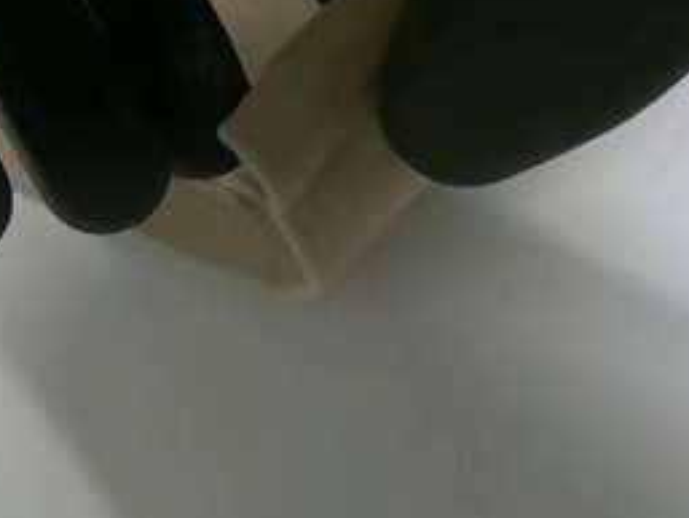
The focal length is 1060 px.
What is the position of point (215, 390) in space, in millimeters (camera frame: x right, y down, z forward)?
(-22, 23, 181)

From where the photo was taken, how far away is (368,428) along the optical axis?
0.171m

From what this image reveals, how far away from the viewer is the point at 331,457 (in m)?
0.170

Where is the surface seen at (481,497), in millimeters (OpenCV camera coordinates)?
(20, 36, 163)

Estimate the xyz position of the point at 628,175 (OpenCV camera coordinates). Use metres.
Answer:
(0.047, -0.014, 0.183)

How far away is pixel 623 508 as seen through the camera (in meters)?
0.159

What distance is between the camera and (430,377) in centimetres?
17.3

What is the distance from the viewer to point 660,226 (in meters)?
0.178

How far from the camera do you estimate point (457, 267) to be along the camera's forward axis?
181 millimetres

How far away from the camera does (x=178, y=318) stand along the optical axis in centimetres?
19.0

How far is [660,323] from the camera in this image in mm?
171

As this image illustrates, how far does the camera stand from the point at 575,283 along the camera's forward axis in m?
0.176
